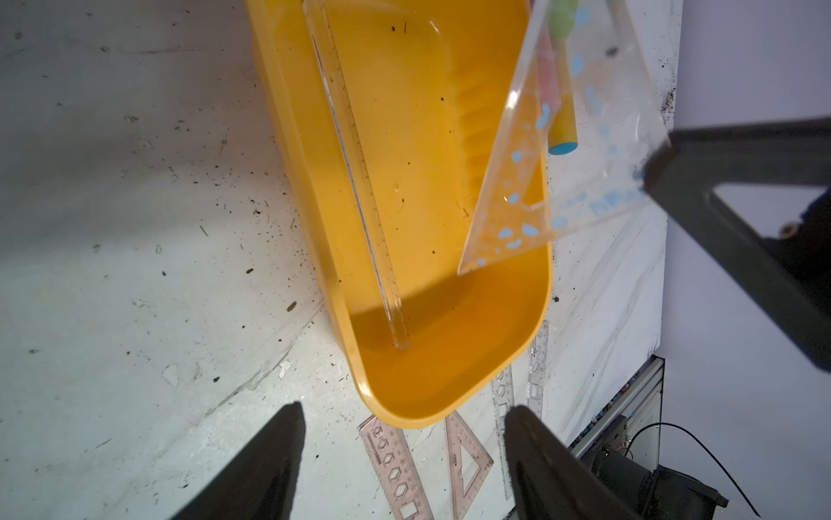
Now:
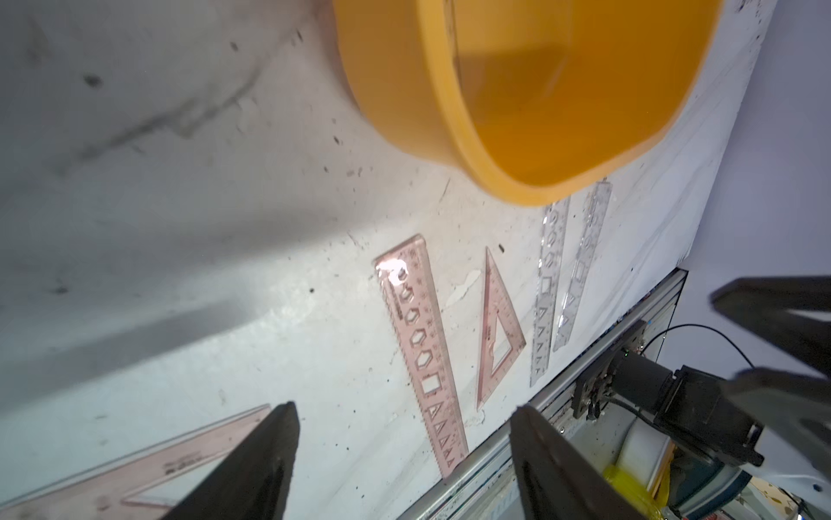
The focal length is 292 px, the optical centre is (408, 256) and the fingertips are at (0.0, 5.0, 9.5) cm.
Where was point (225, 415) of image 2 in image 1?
out of view
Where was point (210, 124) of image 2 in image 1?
[265, 379]
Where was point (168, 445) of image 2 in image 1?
out of view
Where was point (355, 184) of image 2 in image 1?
[344, 384]
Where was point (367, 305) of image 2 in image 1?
[354, 458]
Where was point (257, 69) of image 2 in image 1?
[290, 345]
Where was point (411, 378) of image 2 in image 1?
[392, 507]
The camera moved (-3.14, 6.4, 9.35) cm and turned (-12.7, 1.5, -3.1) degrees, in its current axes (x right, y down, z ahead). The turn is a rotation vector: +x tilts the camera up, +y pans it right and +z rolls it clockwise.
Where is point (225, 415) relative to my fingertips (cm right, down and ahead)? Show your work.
In image 1: out of view, so can't triangulate
Estimated depth ≈ 12.3 cm
Right of the camera ≈ -7.7 cm
Down from the camera ≈ 6.3 cm
Offset = (right, down, depth) - fingertips = (-7.7, 6.3, 12.3) - (0.0, 5.0, 9.5) = (-7.7, 1.3, 2.8) cm
Between the fingers? no
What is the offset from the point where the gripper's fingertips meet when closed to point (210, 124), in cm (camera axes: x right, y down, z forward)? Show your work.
In image 1: (265, 379)
Lens distortion: small, but non-square pixels can throw off triangulation
Estimated depth ≈ 9.2 cm
Right of the camera ≈ -6.2 cm
Down from the camera ≈ -3.9 cm
Offset = (right, down, depth) - fingertips = (-6.2, -3.9, 9.2) - (0.0, 5.0, 9.5) = (-6.2, -8.9, -0.3) cm
Between the fingers? no
